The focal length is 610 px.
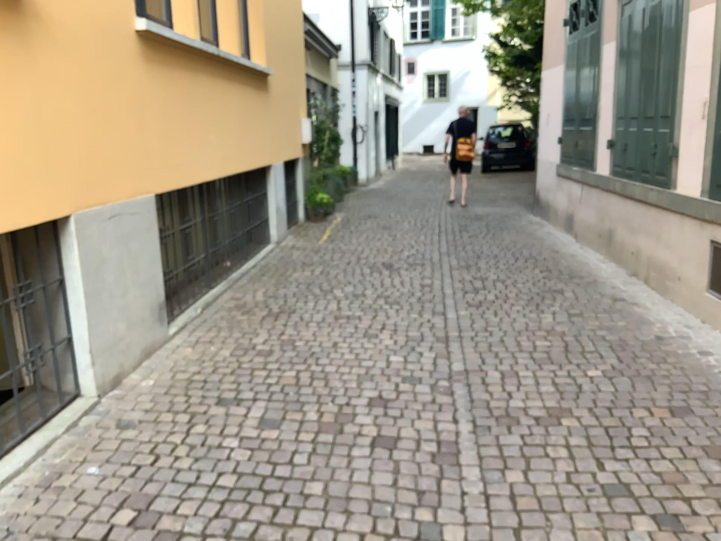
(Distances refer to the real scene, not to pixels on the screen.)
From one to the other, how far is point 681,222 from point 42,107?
4.60m

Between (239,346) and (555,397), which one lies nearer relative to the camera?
(555,397)

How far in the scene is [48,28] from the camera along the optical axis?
2869 millimetres

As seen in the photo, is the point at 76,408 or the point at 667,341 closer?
the point at 76,408

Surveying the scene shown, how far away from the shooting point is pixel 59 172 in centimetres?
295

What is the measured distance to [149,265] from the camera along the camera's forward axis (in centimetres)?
393

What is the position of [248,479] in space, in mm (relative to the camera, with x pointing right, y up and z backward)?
(-458, -894, -2604)

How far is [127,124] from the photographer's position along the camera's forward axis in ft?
12.0

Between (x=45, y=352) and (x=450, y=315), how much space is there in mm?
2850

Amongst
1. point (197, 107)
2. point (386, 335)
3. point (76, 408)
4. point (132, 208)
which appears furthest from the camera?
point (197, 107)

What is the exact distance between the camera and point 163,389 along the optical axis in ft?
11.4

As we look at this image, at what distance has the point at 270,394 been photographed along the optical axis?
3.41 metres

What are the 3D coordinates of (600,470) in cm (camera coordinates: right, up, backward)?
(106, -86, -261)

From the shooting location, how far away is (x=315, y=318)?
4.70 meters

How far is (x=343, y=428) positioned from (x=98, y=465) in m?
1.14

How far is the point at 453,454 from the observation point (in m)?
2.81

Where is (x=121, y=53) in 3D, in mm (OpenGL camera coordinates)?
(-1379, 1283, -3584)

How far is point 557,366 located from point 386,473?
1562 mm

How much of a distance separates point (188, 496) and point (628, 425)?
2.08 meters

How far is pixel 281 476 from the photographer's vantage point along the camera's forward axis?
2.62m

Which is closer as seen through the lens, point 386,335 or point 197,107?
point 386,335

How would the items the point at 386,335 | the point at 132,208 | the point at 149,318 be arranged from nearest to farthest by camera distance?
the point at 132,208 < the point at 149,318 < the point at 386,335

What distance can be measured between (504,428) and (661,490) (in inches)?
29.8
